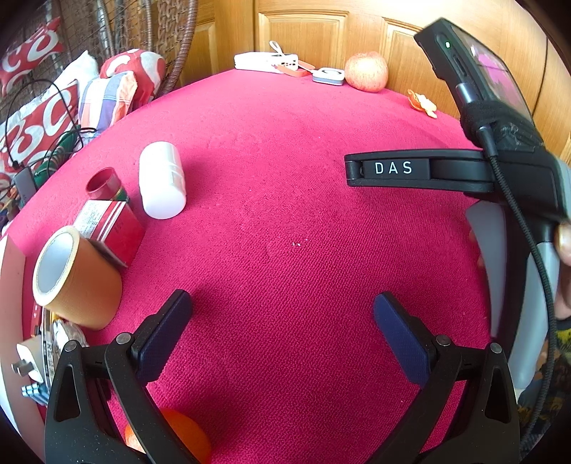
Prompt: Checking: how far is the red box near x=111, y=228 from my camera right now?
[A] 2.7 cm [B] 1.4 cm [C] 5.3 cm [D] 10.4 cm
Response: D

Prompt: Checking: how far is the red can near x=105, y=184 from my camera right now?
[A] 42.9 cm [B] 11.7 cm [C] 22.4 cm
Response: B

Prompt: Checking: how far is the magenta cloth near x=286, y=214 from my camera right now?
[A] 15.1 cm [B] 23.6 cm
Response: A

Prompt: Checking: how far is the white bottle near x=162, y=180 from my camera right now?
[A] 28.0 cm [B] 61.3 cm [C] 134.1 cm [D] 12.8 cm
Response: D

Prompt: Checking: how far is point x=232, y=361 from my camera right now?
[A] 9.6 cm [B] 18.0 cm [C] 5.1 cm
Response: A

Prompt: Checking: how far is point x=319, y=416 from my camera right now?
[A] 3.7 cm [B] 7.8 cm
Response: B

